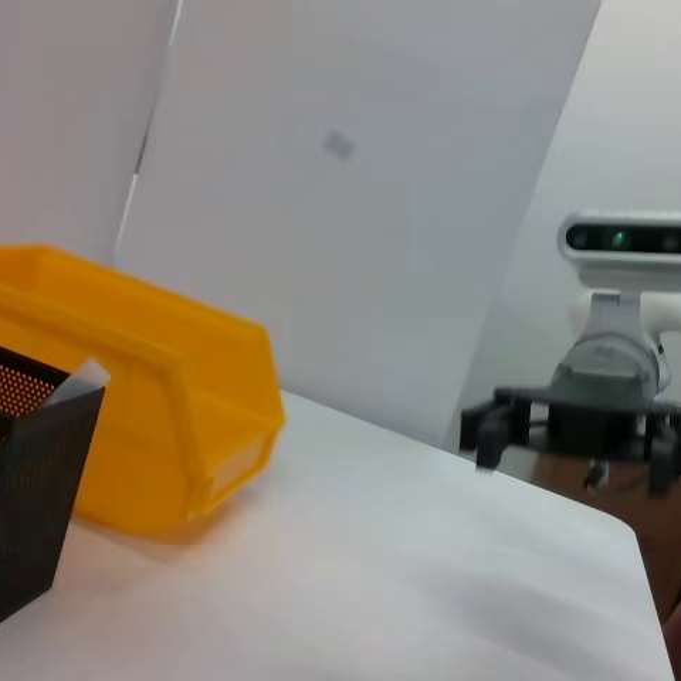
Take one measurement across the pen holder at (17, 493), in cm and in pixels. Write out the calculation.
True size ~ 12.1 cm
Edges: (17, 353), (17, 610)
Size in pixels = 610 - 353 = 257 px
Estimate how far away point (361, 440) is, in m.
0.811
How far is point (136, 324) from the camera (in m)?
0.606
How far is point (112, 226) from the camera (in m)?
0.893
